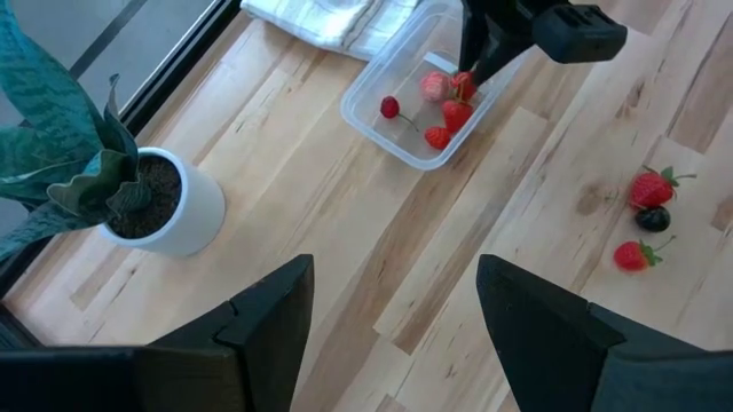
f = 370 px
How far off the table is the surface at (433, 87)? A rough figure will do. Roughly 22 millimeters
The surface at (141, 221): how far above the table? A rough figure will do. Roughly 67 millimeters
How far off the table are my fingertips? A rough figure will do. Roughly 265 millimeters
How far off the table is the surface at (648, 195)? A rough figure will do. Roughly 22 millimeters
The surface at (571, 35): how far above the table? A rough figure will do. Roughly 175 millimeters
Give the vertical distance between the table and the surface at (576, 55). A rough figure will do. Roughly 164 millimeters
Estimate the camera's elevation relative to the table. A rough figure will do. Roughly 376 millimeters
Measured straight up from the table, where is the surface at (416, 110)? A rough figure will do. Roughly 0 millimeters
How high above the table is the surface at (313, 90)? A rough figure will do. Roughly 0 millimeters
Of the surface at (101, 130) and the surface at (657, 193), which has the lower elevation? The surface at (657, 193)
